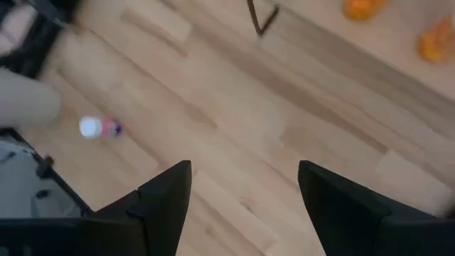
How far forward of the tool tip is the white cap @ (90, 126), along the tool axis? -> Roughly 316 millimeters.
Lateral shift needed to align the end effector with the white cap @ (90, 126)? -> 270 millimeters to the left.
